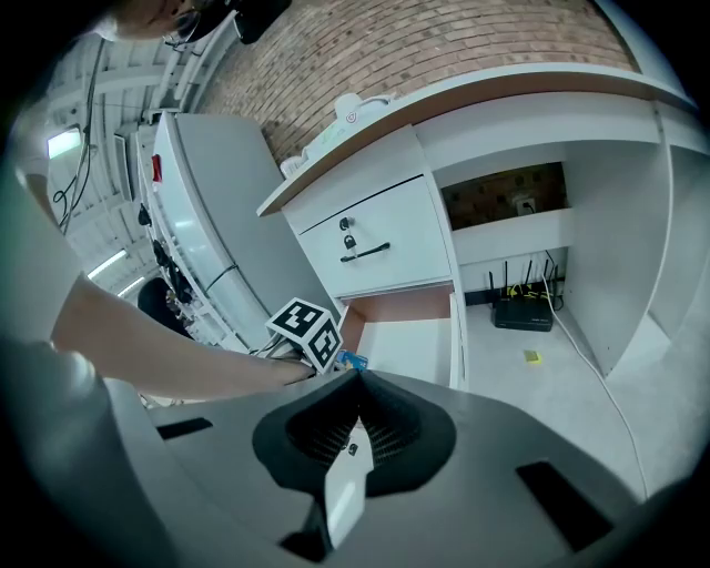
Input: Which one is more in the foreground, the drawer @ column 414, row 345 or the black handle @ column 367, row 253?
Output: black handle
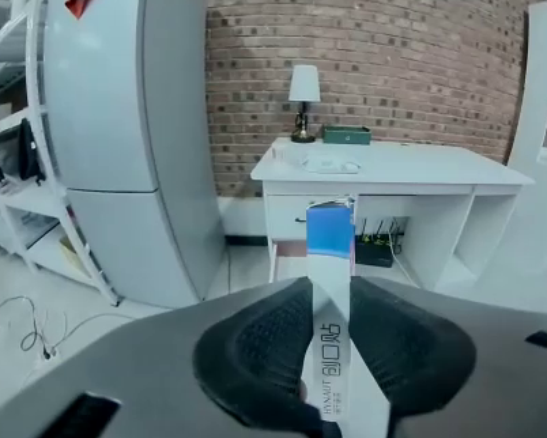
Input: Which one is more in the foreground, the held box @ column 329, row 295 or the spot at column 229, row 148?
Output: held box @ column 329, row 295
